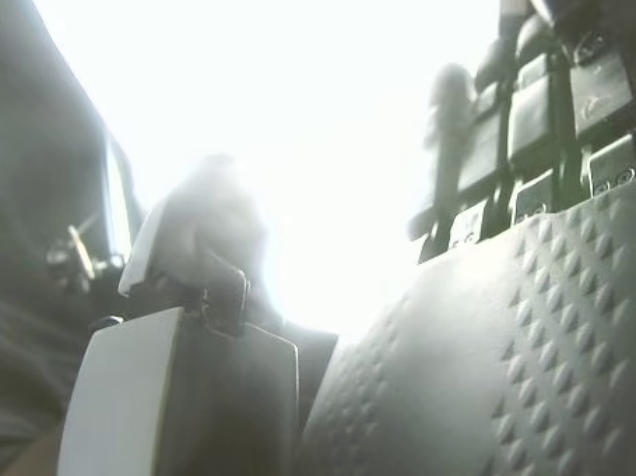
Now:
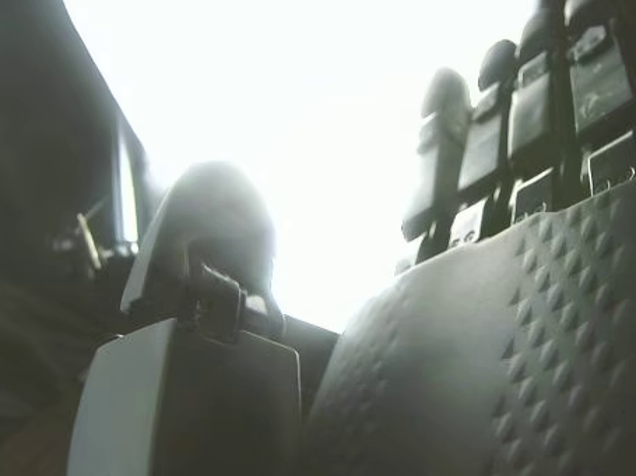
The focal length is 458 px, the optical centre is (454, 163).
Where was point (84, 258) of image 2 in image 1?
[78, 270]
